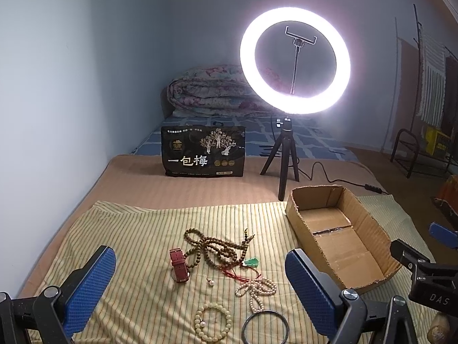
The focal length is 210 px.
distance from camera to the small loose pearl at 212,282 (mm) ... 315
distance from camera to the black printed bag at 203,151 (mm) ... 571
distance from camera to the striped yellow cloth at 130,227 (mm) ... 433
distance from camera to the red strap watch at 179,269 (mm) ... 298
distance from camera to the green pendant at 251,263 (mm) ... 342
